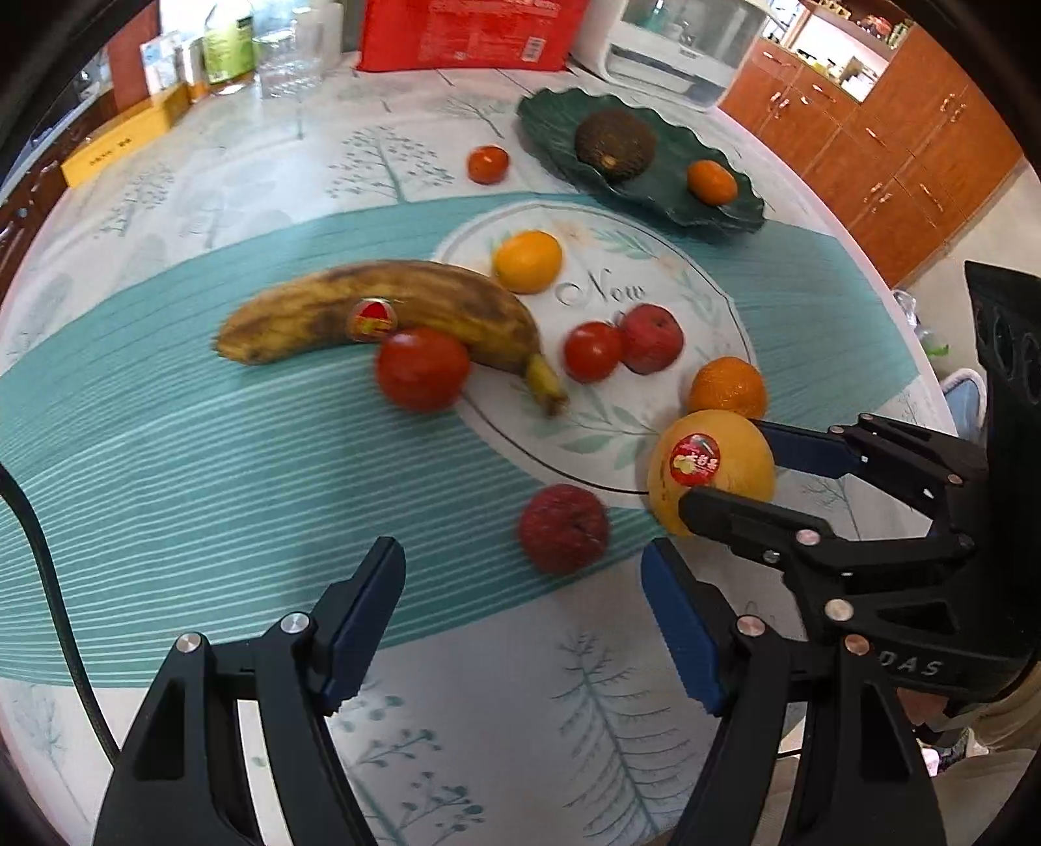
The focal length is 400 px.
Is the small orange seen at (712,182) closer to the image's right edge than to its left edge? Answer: Yes.
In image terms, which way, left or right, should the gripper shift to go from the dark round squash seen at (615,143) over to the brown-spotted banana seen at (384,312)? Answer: Left.
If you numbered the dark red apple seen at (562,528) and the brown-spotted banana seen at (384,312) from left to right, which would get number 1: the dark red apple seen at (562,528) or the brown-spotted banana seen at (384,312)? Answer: The brown-spotted banana.
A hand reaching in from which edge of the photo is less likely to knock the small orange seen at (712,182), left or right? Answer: Left.
